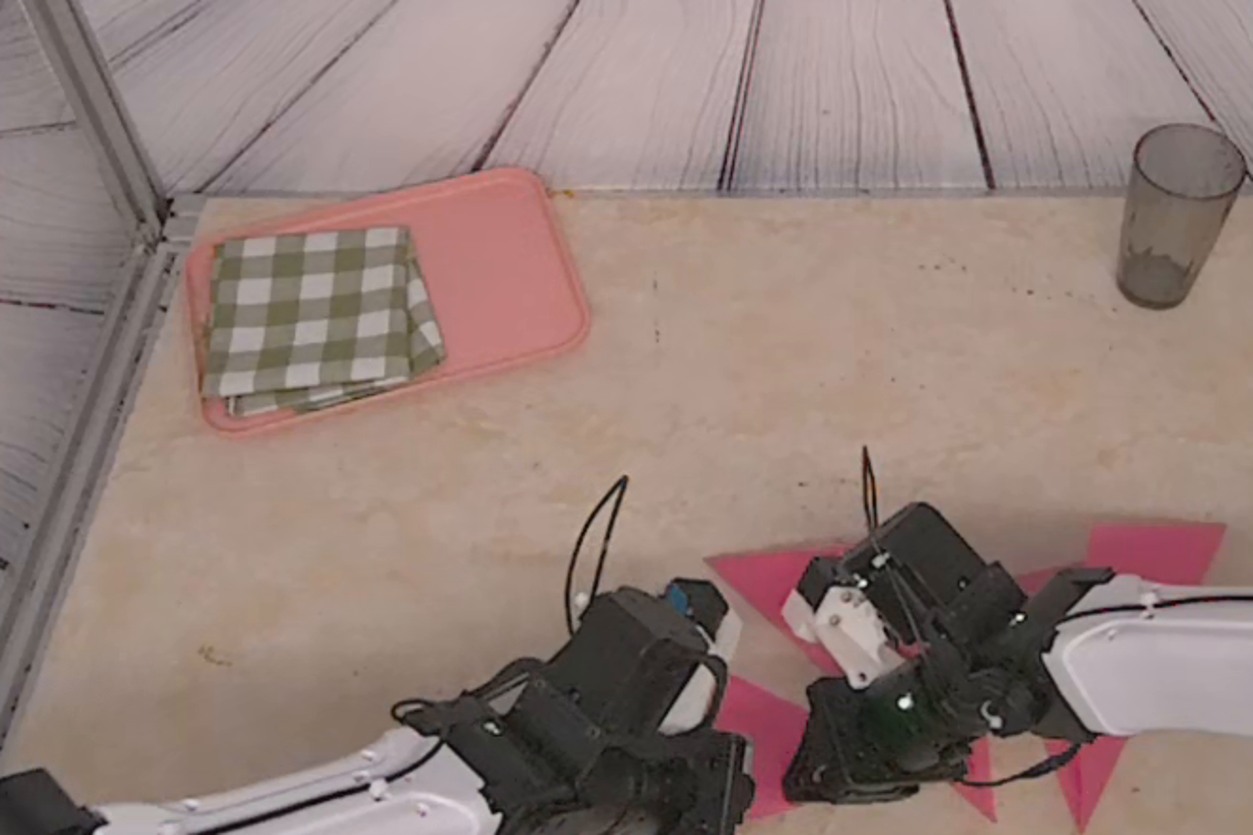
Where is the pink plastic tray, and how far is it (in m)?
(502, 250), 1.206 m
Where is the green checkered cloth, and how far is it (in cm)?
(294, 324), 113.9 cm
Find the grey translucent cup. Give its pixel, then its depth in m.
(1182, 190), 1.070 m
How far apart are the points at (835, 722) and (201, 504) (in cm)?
51.9
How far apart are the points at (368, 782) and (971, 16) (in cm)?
78.0
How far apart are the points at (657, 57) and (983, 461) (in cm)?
41.6
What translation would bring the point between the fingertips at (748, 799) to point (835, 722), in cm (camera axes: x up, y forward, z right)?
6.3, -5.3, 5.0
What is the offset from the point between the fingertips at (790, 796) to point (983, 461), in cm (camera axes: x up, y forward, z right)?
19.1, 17.4, 15.0
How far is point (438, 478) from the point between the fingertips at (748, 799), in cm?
34.1
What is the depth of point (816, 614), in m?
0.880
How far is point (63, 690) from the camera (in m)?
0.957
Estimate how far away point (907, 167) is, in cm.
126.3
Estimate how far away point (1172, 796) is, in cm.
89.2
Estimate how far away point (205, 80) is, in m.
1.187
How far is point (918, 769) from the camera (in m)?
0.815
